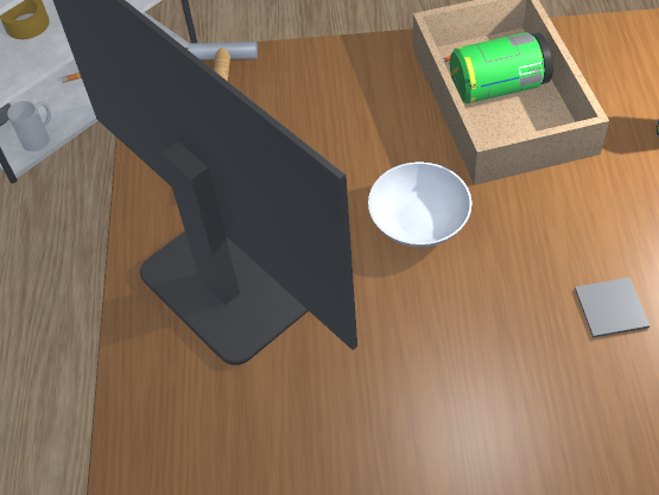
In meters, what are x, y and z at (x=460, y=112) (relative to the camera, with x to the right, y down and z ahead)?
(0.190, -0.197, 1.405)

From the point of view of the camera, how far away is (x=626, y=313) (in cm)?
127.8

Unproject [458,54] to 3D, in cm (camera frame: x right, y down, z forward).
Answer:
(19.5, -29.2, 145.6)

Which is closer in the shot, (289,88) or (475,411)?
(475,411)

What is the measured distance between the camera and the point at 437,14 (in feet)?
5.01

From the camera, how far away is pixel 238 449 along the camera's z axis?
1.21 meters

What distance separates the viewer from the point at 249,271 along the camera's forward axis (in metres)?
1.35

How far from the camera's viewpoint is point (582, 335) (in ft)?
4.17

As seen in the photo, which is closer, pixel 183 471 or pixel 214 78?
pixel 214 78

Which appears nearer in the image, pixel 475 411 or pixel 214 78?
pixel 214 78

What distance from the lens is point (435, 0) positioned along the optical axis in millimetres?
2704

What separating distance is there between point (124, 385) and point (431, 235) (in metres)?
0.46

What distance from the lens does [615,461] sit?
3.844 ft

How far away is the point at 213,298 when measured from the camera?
1.32 metres

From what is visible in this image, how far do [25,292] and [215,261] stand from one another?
3.709ft

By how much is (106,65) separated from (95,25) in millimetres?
70

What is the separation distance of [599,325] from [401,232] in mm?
299
